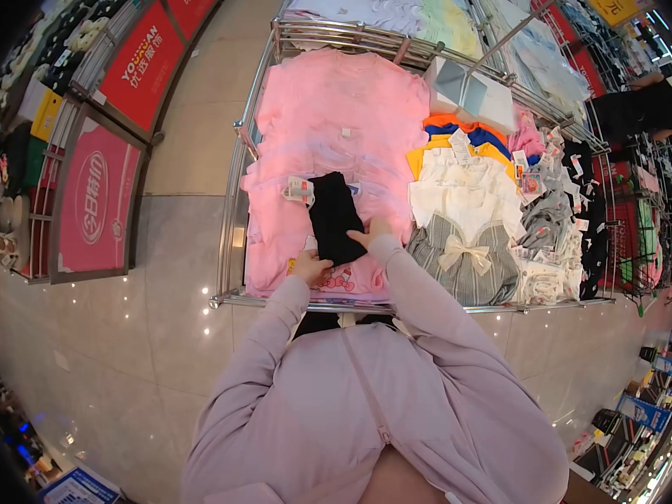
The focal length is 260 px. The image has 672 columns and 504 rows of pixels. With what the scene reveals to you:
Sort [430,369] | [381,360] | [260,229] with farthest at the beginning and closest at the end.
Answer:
[260,229] > [381,360] > [430,369]

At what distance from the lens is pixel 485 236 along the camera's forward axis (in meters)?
0.62

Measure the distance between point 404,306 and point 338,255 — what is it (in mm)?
207

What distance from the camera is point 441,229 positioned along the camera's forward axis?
0.62 meters

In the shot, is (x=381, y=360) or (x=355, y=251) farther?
(x=355, y=251)

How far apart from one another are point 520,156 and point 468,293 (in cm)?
48.7

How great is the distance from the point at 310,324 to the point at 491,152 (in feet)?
3.52

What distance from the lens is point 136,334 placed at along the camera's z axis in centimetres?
121.9

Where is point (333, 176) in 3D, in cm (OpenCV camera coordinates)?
(-0.6, -16.9, 56.8)

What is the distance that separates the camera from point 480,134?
0.62 m

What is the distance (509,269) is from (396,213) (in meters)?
0.39

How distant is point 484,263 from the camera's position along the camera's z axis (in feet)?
2.04

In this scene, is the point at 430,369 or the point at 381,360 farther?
the point at 381,360

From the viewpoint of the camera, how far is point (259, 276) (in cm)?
57.7

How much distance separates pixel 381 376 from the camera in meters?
0.31

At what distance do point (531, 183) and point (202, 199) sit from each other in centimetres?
160.0

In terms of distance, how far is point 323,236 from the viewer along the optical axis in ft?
1.85

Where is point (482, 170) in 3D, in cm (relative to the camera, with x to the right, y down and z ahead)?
(41.4, -23.3, 62.4)

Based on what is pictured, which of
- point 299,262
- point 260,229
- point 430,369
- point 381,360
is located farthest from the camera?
point 260,229

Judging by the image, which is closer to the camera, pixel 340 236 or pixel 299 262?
pixel 299 262

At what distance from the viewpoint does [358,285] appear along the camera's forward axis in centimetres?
57.7

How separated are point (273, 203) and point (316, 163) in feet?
0.45

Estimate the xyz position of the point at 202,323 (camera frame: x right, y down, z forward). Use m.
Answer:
(-0.789, 0.418, 1.339)
